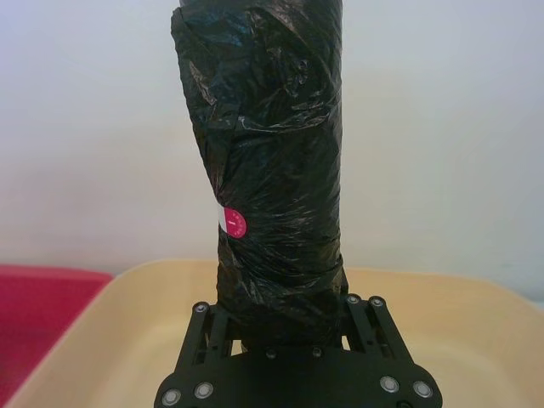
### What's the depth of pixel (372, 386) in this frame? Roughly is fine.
about 10 centimeters

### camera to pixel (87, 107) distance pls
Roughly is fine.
about 34 centimeters

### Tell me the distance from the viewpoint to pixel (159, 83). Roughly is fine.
about 32 centimeters

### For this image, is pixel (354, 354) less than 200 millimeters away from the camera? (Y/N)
Y

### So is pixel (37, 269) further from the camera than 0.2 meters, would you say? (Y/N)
Y

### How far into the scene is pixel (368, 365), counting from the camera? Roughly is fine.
about 11 centimeters

